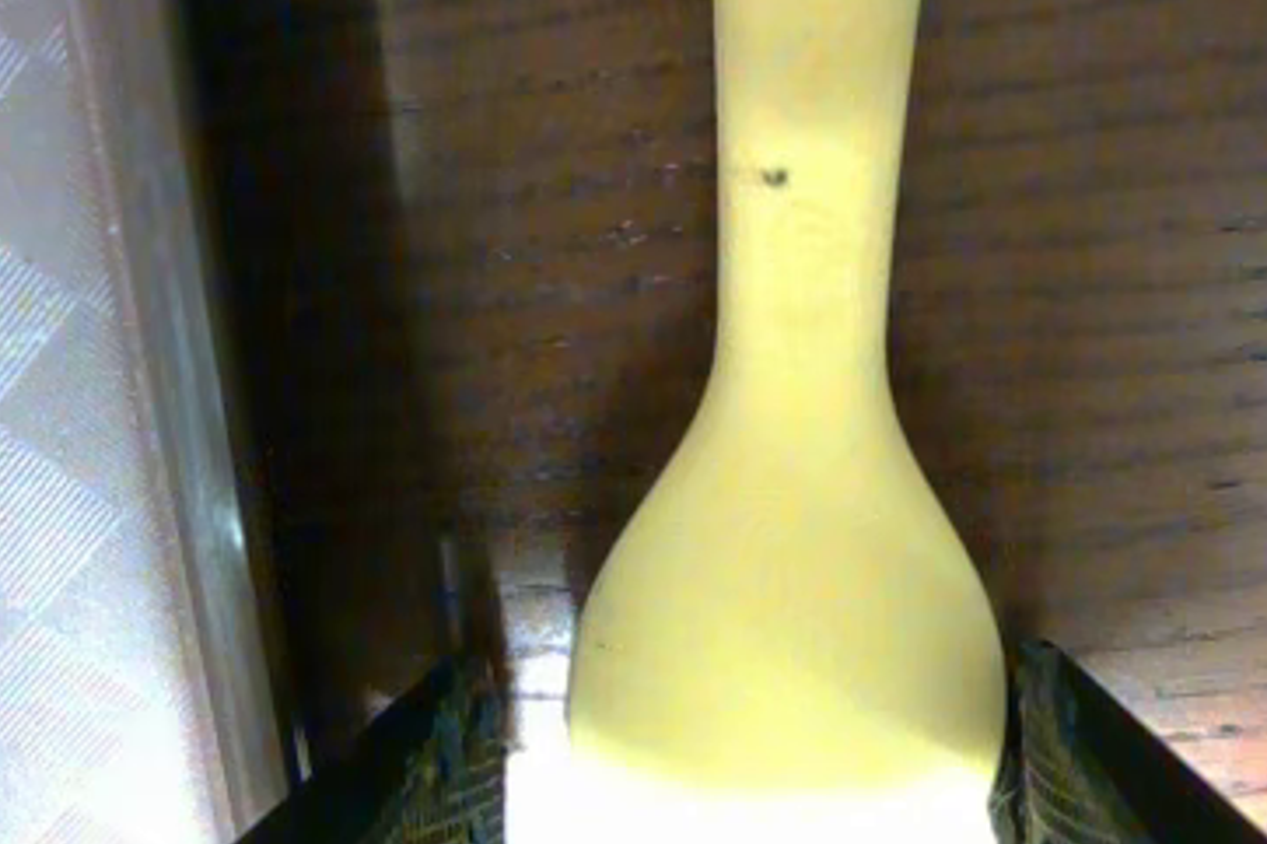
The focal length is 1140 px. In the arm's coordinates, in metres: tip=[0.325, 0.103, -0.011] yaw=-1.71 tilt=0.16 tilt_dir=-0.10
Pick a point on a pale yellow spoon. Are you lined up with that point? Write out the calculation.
Pale yellow spoon: at (789, 649)
Spot straight below the gripper: (725, 744)
Error right in the image ≈ 0.005 m
Error up in the image ≈ 0.013 m
Image right, in the arm's axes = (cos(yaw), sin(yaw)) = (cos(-1.71), sin(-1.71)) = (-0.139, -0.990)
Image up, in the arm's axes = (-sin(yaw), cos(yaw)) = (0.990, -0.139)
Move = error right · image right + error up · image up = 0.005 · (-0.139, -0.990) + 0.013 · (0.990, -0.139) = (0.012, -0.007) m
Target = tip + move = (0.325, 0.103) + (0.012, -0.007) = (0.337, 0.096) m
Length of the move = √(0.012² + (-0.007)²) = 0.014 m
Lined up (within 0.02 m)? 0.014 < 0.02, so yes
